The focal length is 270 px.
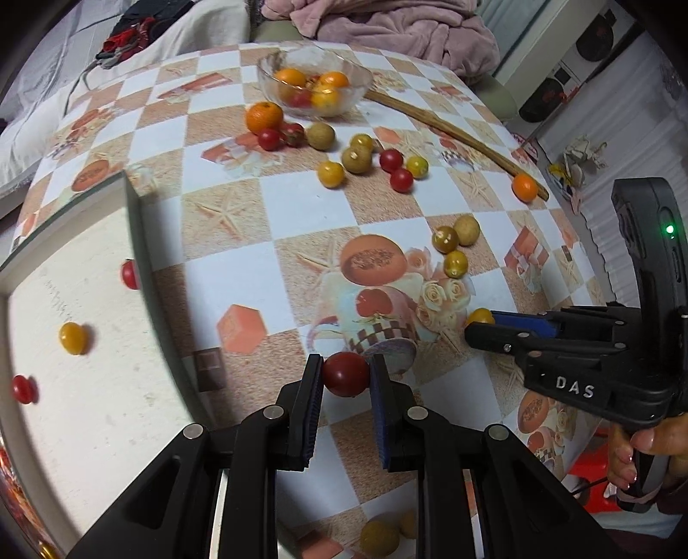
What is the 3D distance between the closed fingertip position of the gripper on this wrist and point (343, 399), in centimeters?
3.9

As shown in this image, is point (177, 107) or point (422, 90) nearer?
point (177, 107)

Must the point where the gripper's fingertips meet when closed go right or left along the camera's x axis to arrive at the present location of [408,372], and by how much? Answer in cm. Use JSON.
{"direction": "right", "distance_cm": 4.2}

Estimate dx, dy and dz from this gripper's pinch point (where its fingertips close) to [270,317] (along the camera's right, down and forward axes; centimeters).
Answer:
(-4.7, -2.0, 3.0)

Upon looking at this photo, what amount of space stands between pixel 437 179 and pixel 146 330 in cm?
28.6

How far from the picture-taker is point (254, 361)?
149 mm

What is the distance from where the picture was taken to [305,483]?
13.1 cm

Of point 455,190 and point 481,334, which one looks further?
point 455,190

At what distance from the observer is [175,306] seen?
0.146 m

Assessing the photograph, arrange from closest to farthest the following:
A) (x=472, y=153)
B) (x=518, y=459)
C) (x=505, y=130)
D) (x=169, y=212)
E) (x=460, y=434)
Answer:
(x=518, y=459) → (x=460, y=434) → (x=169, y=212) → (x=472, y=153) → (x=505, y=130)

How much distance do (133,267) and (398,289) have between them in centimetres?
18.5

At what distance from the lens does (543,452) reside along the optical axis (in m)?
0.173

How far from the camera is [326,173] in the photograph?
192 mm

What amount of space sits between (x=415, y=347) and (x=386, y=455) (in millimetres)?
118

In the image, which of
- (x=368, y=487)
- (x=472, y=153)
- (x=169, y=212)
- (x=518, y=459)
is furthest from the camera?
(x=472, y=153)

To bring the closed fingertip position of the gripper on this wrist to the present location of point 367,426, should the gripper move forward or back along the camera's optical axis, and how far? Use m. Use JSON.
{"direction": "forward", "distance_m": 0.022}

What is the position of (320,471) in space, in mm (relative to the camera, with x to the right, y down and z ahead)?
(-16, 109, 136)

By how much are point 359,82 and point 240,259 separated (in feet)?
0.800

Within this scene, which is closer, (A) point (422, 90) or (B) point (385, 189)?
(B) point (385, 189)

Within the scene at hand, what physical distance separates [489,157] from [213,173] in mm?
346

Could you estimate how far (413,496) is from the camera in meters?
0.141

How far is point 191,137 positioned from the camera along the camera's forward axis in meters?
0.193

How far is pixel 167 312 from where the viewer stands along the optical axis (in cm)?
14.3

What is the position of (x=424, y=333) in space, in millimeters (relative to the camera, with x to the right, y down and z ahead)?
(56, 29, 184)

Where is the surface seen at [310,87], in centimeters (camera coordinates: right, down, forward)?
(-4.0, -22.6, 22.5)

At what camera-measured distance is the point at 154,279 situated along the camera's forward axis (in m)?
0.146

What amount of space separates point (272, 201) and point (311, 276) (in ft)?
0.226
